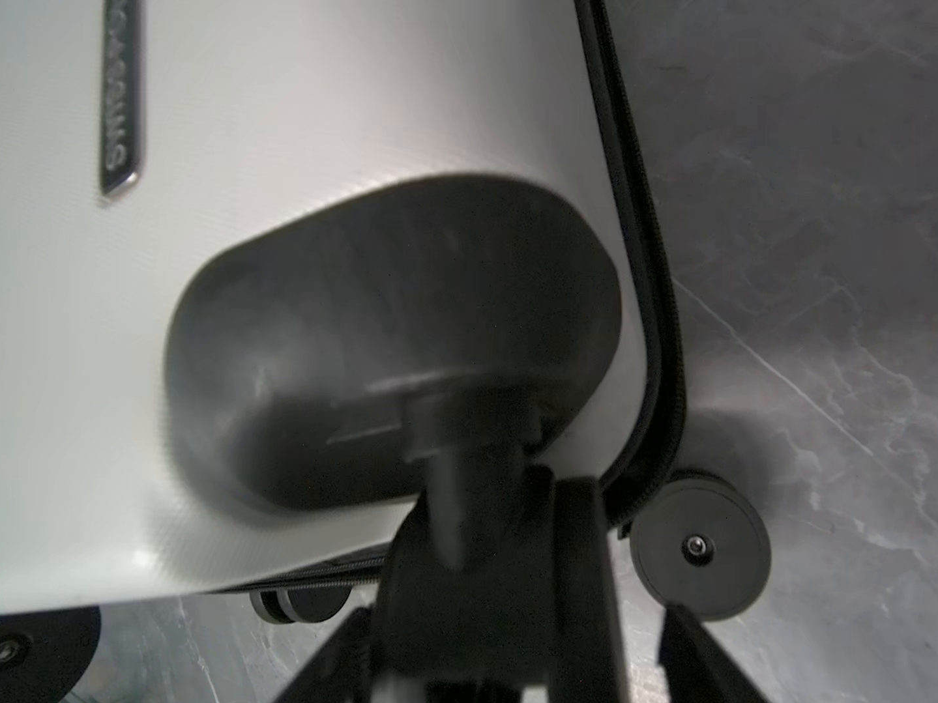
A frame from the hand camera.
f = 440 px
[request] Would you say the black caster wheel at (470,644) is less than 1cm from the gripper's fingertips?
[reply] no
